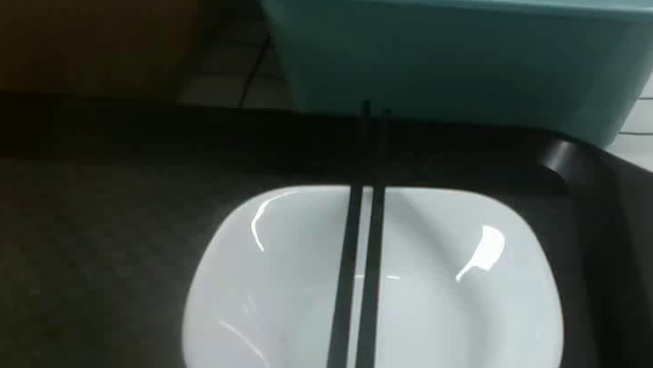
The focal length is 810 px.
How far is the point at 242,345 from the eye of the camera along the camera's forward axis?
10.72 inches

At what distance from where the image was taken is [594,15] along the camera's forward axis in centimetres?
33.9

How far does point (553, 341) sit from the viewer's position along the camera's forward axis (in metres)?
0.254

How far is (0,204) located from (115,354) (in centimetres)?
11.4

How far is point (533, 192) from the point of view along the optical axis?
371 millimetres

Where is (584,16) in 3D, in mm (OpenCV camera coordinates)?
(109, -71, 340)

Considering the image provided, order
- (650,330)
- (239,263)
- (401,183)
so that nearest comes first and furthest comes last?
(650,330)
(239,263)
(401,183)

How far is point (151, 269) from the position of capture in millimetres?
339

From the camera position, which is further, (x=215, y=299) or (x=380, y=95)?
(x=380, y=95)

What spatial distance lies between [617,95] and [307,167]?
0.495ft

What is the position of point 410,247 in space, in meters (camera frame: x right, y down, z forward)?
(0.032, 0.025, 0.315)

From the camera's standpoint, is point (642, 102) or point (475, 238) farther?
point (642, 102)

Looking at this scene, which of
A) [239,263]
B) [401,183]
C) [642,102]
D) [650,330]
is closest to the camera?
[650,330]

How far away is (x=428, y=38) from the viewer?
367mm

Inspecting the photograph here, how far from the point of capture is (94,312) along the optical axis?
32.1 cm

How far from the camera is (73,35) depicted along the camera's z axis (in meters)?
0.411

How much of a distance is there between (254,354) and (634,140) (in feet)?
0.791

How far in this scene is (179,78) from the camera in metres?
0.432

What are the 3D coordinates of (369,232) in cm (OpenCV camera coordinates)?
(1.6, 1.9, 31.3)

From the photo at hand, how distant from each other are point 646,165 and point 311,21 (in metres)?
0.177

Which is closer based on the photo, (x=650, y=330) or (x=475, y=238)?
(x=650, y=330)

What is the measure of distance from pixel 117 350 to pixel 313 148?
0.470 feet
